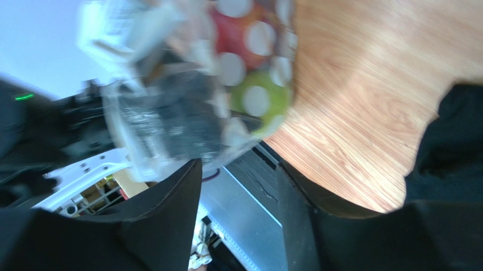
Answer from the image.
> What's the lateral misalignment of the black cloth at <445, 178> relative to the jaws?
Close to 0.145 meters to the right.
